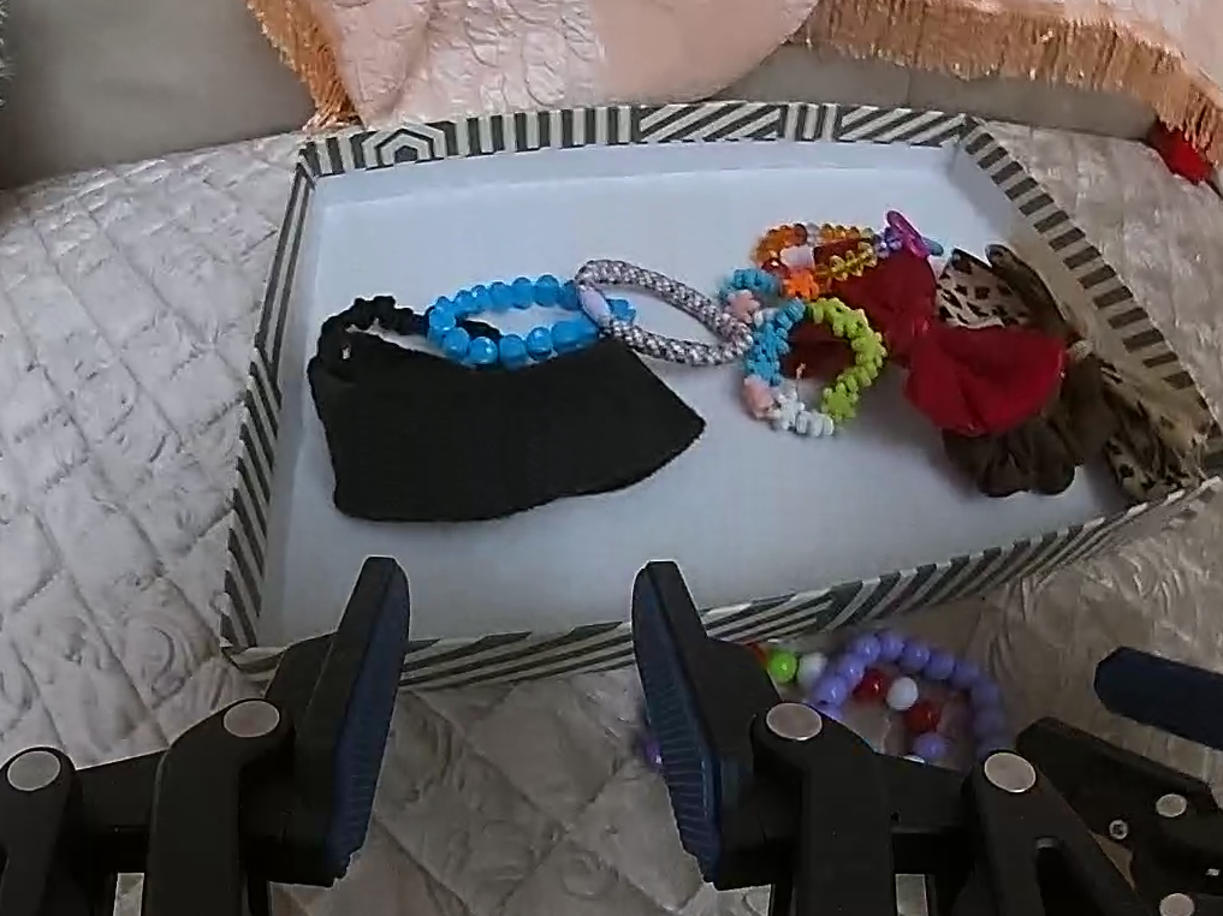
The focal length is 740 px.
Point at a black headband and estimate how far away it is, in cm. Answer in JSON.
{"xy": [428, 438], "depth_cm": 19.4}
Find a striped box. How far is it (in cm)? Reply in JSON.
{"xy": [522, 654], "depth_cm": 16.6}
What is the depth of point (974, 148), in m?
0.309
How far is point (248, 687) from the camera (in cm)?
18.9
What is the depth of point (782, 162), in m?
0.327
